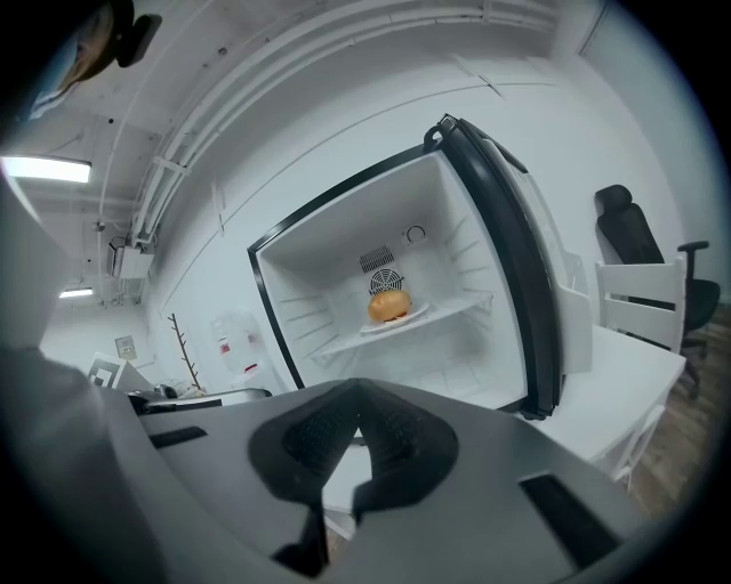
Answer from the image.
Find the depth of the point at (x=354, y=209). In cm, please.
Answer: 29.0
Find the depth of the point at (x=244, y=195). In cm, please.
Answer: 115.2
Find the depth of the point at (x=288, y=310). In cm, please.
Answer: 33.1
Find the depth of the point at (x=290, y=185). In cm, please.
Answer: 102.5
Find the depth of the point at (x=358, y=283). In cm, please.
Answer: 46.8
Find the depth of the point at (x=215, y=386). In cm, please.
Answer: 119.6
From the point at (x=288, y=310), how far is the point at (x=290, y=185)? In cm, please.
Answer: 110.0
